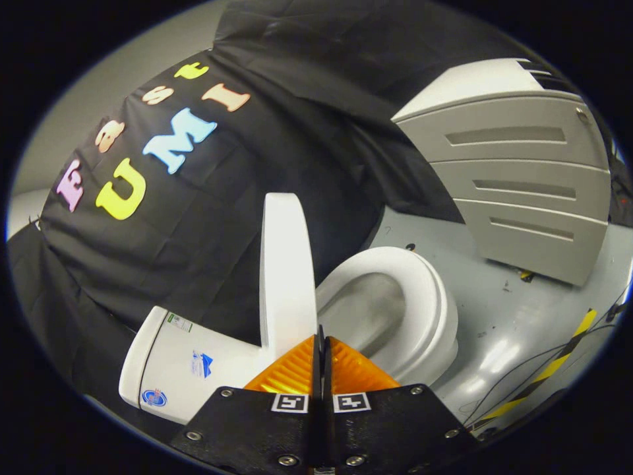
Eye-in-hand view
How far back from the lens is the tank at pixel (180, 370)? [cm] about 27.5 cm
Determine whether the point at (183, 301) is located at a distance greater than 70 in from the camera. no
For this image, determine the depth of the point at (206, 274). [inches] about 40.6 in
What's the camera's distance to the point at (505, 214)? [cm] about 31.2 cm
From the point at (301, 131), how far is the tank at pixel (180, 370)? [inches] about 53.2 in
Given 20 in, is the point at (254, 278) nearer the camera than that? no
